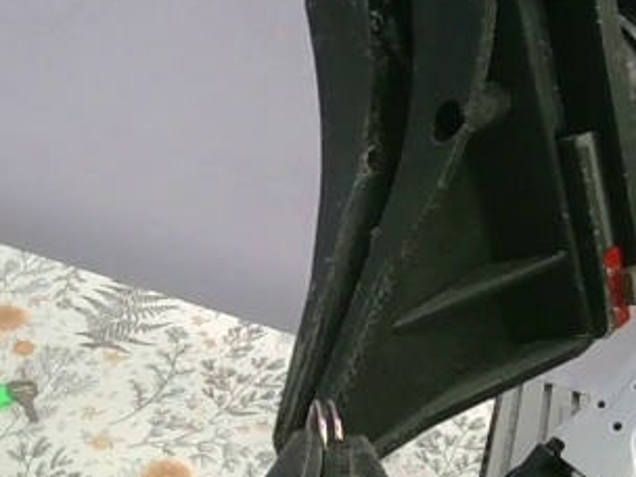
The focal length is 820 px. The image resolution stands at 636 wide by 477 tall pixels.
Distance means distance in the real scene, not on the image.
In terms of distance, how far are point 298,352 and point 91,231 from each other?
2.612 ft

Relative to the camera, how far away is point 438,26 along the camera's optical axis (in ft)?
0.595

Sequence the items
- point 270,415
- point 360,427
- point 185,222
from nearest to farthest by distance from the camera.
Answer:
point 360,427
point 270,415
point 185,222

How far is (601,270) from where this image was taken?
18.8 centimetres

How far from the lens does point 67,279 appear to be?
86.8 centimetres

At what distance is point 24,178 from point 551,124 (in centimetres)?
83.6

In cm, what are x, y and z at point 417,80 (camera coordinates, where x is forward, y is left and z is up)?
(18.4, -2.2, 3.4)

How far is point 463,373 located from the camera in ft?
0.606

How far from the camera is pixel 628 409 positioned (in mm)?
490

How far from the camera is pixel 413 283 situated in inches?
6.87

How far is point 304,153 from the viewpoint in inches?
32.32

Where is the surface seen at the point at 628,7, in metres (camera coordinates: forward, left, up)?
(0.238, -0.088, 0.065)

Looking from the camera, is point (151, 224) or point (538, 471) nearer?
point (538, 471)

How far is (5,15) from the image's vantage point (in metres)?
0.856

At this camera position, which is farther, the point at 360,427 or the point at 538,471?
the point at 538,471

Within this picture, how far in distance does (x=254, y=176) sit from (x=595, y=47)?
0.671m

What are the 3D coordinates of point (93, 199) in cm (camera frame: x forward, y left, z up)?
(91.3, 24.7, 4.0)

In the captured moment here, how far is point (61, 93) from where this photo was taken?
0.873 meters

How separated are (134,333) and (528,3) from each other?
67.6 centimetres

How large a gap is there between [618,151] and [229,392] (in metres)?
0.598

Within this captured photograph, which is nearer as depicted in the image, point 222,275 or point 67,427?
point 67,427

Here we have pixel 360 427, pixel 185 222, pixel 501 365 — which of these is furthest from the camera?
pixel 185 222

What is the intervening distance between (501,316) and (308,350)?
0.050 meters
